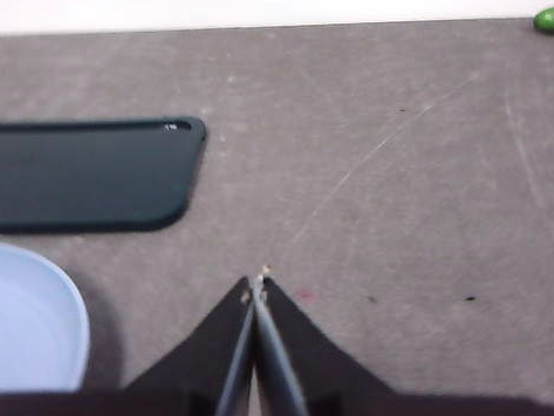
If I'm looking through this camera, how far away is the black tray at pixel column 36, row 172?
0.421 metres
teleop check: sideways distance from claw to the black tray at pixel column 36, row 172?
left: 0.174 metres
